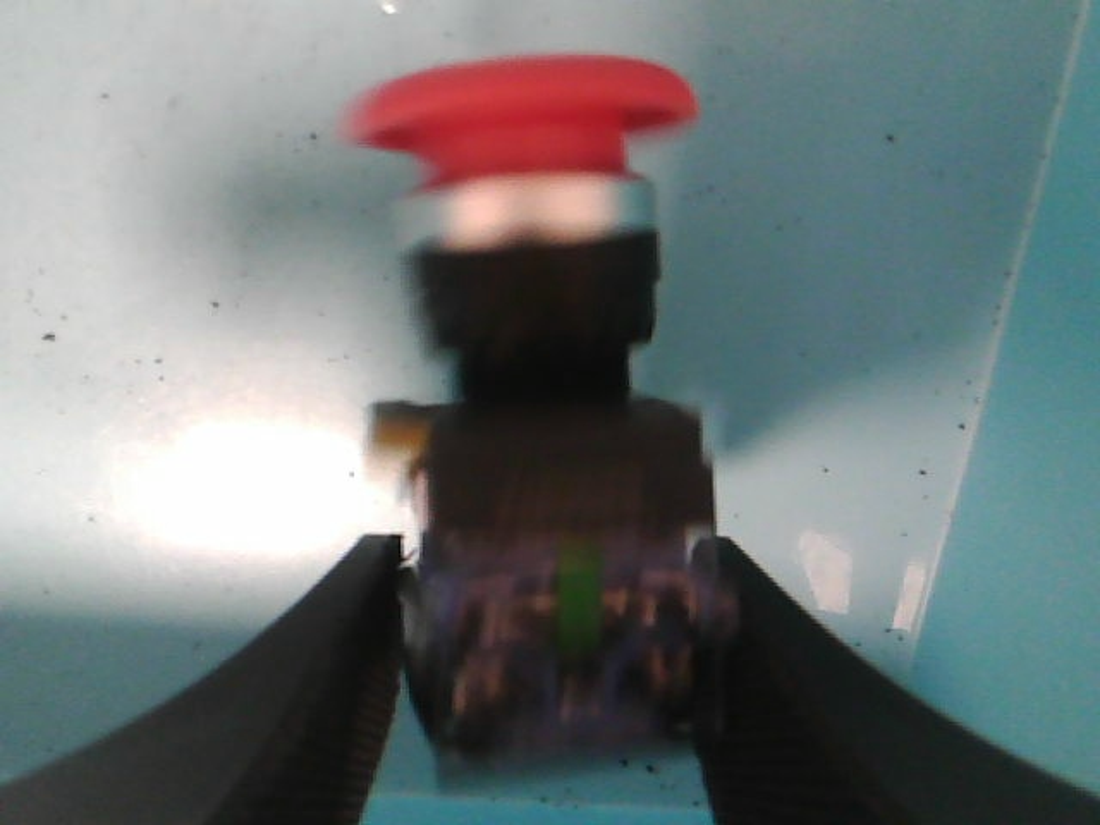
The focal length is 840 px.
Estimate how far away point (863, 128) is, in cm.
14.2
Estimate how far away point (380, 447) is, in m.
0.153
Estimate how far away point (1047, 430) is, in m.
0.133
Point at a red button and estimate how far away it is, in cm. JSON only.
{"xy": [556, 112], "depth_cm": 10.1}
